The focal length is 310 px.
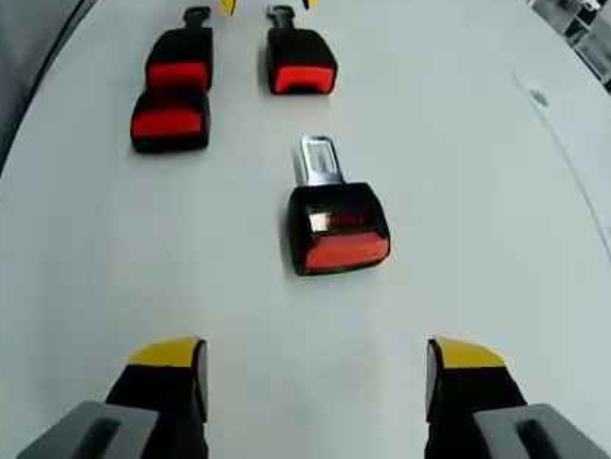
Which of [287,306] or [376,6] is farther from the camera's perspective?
[376,6]

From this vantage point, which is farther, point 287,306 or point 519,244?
point 519,244

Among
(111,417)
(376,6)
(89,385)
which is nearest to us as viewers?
(111,417)

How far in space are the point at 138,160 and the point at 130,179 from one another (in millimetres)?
15

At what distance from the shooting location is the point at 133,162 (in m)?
0.18

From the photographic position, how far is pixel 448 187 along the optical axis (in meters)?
0.22

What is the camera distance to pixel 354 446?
0.13m

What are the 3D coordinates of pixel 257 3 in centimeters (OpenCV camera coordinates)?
(-5.7, -26.6, 29.3)

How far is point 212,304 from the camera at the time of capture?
15.3 cm

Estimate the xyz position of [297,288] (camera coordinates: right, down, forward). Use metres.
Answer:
(-0.004, 0.032, 0.166)

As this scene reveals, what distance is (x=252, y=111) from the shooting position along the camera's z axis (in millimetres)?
215

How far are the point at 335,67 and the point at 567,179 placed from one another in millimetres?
316

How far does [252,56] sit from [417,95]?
160 millimetres

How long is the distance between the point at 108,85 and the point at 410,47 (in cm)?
32.1

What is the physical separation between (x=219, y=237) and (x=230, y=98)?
4.54 inches

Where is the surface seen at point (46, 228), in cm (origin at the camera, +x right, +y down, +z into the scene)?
(-16.5, 0.2, 14.6)

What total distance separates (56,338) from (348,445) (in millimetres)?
168

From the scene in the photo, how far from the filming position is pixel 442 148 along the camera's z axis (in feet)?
0.78

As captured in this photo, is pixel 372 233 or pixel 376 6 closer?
pixel 372 233

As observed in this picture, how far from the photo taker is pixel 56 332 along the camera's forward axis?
124 millimetres

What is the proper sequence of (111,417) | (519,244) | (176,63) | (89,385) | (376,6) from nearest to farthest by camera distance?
(111,417), (89,385), (176,63), (519,244), (376,6)

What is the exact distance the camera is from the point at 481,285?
18.9cm

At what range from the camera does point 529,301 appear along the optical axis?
0.628 ft
